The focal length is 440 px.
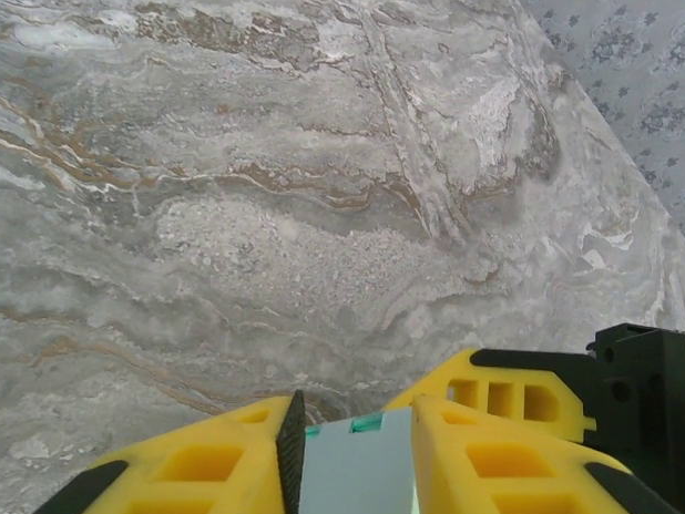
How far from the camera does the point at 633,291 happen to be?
1.347ft

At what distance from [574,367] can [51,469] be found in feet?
0.575

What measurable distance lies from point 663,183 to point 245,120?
60.3 centimetres

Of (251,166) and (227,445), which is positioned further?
(251,166)

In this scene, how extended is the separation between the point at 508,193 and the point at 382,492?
0.300m

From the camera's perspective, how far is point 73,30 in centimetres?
20.5

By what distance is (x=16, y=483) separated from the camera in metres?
0.140

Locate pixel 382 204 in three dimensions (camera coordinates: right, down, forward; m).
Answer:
(0.025, -0.033, 0.274)

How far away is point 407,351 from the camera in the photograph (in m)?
0.242

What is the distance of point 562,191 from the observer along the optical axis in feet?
1.335

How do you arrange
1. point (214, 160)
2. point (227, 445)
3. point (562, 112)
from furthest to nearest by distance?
point (562, 112) → point (214, 160) → point (227, 445)

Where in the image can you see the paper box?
(355, 477)

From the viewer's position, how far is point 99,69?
205 mm

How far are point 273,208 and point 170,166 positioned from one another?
0.176 feet

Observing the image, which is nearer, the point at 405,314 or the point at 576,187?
the point at 405,314

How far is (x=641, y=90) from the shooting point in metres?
0.550

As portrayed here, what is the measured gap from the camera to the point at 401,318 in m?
0.249

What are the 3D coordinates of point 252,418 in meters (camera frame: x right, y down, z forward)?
(-0.016, 0.029, 0.079)
